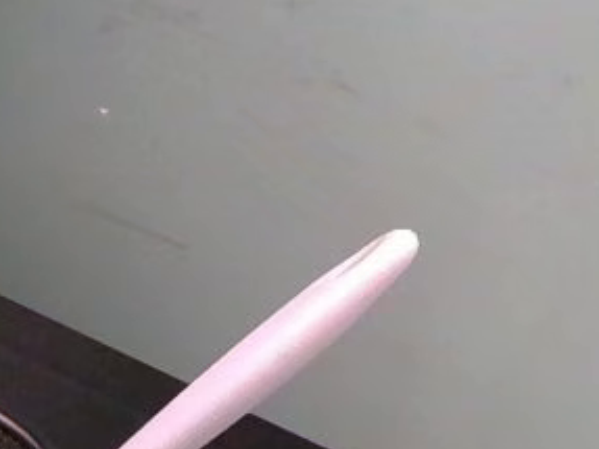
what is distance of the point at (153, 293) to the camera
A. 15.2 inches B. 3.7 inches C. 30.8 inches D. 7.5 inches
C
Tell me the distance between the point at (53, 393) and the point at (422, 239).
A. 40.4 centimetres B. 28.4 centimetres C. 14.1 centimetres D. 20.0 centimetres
A
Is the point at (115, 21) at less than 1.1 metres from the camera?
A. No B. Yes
B
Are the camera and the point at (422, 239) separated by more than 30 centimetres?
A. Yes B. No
A
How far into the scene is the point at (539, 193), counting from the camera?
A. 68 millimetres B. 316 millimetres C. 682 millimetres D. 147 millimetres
C
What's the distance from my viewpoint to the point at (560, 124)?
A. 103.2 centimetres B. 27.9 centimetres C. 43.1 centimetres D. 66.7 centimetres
D
